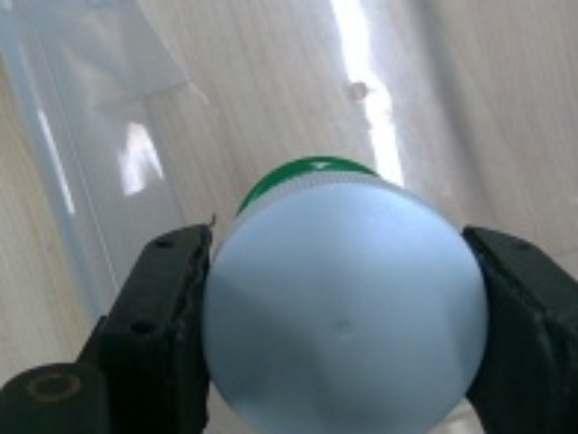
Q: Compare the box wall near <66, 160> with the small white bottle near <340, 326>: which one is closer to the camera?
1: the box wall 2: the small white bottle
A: 2
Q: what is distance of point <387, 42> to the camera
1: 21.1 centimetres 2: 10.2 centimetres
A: 1
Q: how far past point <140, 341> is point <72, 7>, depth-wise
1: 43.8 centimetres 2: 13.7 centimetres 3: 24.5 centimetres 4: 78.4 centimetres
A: 2
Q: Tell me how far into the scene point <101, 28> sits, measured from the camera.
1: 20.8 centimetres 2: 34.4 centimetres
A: 1
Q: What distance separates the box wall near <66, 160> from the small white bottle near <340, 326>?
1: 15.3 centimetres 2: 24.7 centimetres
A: 1
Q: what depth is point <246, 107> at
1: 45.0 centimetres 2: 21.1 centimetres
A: 2
